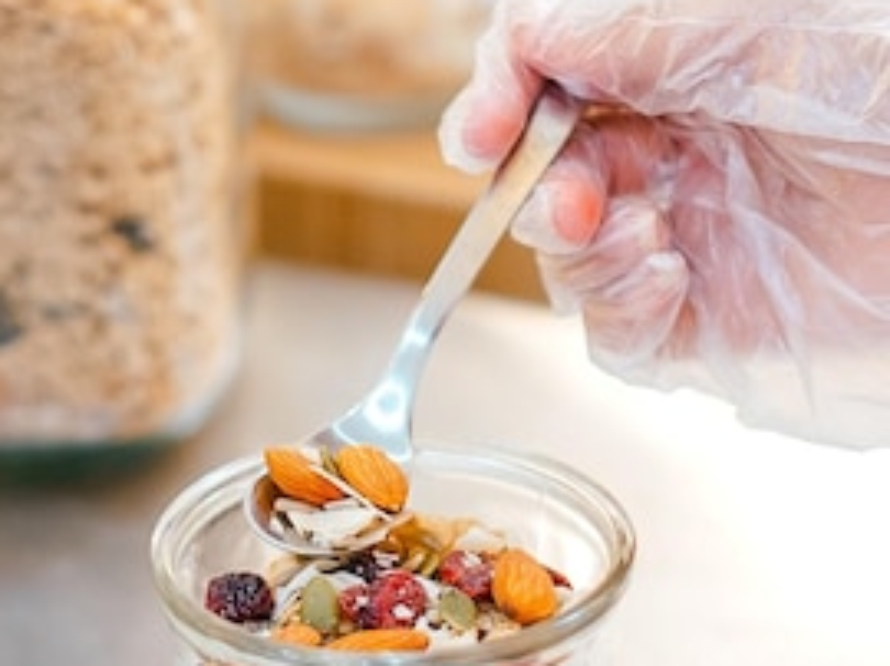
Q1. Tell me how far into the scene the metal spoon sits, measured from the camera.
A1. That's 79.9 cm.

